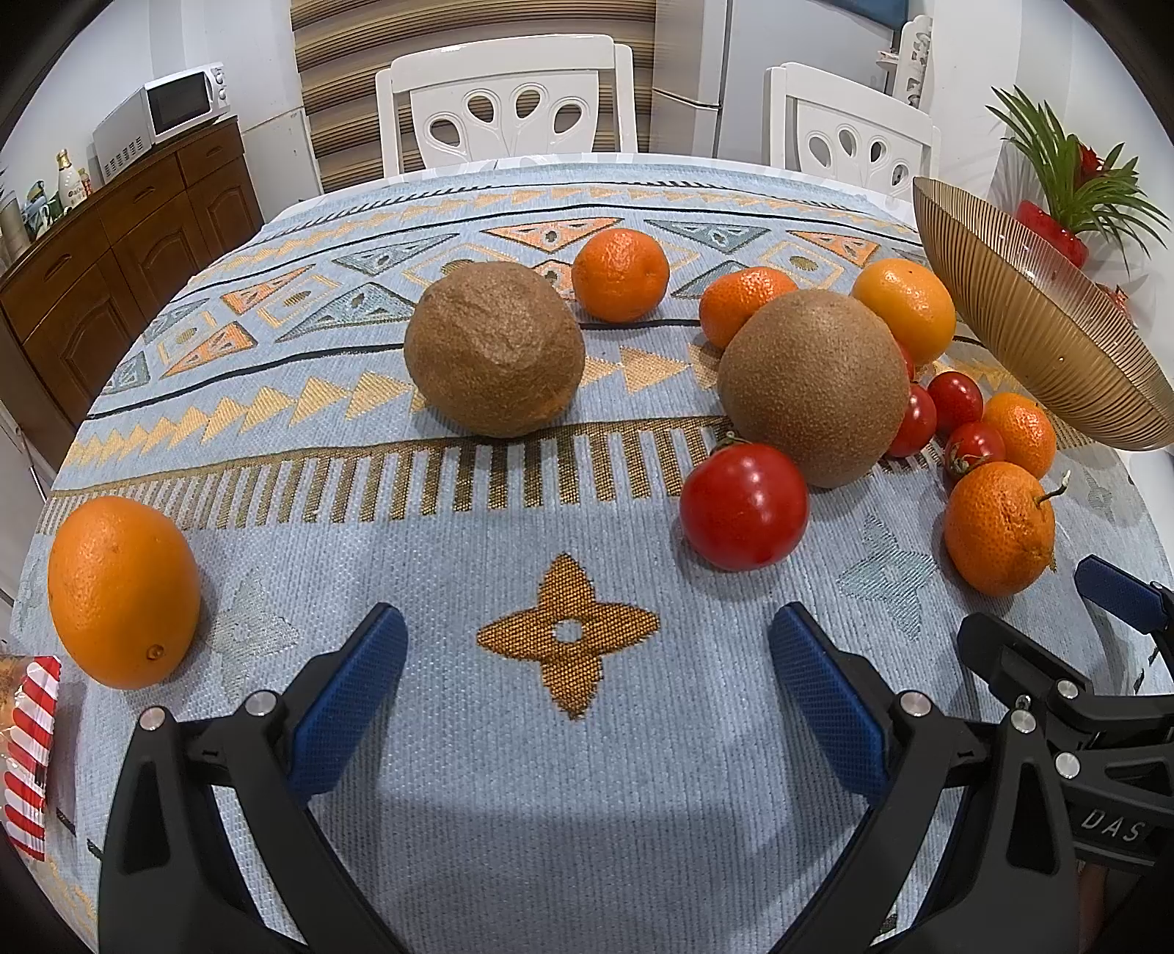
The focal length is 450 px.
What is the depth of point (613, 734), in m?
0.096
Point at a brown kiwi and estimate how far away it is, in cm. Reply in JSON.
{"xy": [495, 352], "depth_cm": 11.9}
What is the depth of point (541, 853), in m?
0.078
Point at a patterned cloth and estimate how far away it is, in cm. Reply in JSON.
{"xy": [588, 766], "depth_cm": 9.1}
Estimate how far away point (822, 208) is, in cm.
30.0
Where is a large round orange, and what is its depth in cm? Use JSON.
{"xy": [621, 266], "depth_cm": 16.4}
